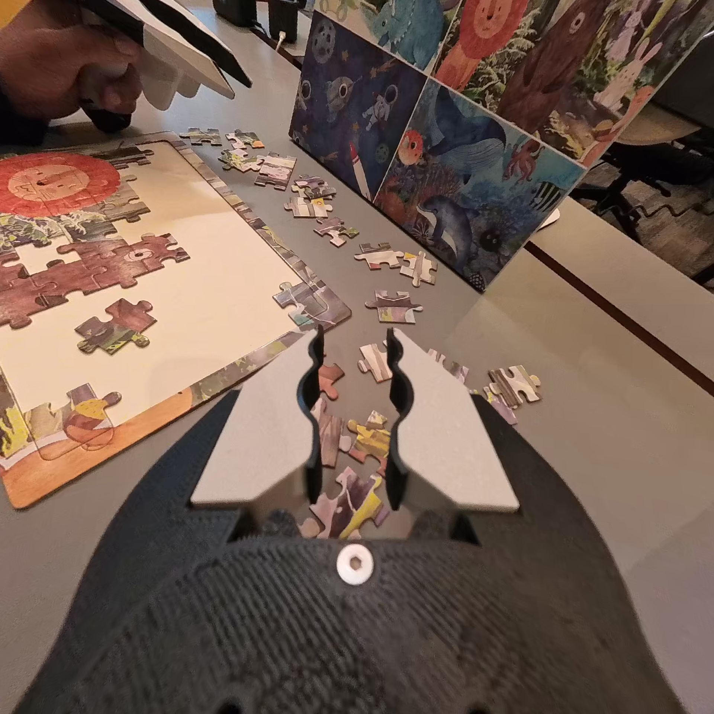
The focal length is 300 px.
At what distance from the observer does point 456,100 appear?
0.245 meters

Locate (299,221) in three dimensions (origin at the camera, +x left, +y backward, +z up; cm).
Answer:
(5.6, -29.0, 13.1)

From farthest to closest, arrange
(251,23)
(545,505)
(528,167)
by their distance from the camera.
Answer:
(251,23)
(528,167)
(545,505)

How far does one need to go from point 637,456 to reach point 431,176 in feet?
0.929

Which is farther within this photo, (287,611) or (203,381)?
(203,381)

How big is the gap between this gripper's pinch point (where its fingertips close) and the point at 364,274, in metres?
0.131

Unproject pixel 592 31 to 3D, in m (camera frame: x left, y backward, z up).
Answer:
(-0.146, -0.186, 0.203)

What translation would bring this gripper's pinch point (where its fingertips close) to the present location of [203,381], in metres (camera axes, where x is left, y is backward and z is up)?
(0.097, -0.037, -0.030)

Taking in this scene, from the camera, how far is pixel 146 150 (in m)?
0.299

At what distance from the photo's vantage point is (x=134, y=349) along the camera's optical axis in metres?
0.192

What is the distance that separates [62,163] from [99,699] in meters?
0.391

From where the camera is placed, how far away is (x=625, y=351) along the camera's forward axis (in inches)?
10.99

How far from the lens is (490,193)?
0.252m

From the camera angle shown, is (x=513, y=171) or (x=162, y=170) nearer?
(x=513, y=171)

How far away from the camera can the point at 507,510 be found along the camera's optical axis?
62mm

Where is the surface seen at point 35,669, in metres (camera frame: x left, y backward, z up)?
(0.126, -0.117, -0.122)

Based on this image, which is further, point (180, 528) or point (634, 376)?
point (634, 376)

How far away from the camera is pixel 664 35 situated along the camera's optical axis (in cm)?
17.0

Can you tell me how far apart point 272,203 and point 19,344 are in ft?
0.725

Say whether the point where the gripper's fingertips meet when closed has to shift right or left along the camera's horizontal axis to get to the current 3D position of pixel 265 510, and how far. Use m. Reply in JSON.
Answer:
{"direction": "left", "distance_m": 0.019}

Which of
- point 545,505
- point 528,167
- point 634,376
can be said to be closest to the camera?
point 545,505

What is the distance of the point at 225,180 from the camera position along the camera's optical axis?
0.301m

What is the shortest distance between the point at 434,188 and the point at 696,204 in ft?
11.510

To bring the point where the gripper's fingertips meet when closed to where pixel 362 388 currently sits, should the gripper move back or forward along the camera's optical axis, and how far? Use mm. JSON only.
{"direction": "forward", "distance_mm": 57}

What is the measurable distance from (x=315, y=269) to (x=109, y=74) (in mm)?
256

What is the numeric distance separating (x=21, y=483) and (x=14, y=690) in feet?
0.262

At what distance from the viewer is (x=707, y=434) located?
245 millimetres
